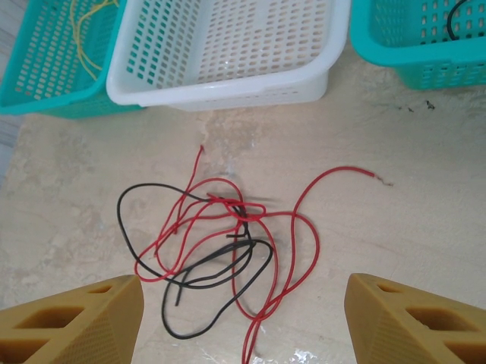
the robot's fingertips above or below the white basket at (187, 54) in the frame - Below
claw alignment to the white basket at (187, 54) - Left: 3 inches, then up: 2 inches
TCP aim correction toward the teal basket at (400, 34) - Right: 6 inches, then up: 3 inches
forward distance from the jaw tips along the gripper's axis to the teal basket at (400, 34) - 10 inches
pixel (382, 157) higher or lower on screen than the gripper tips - Higher
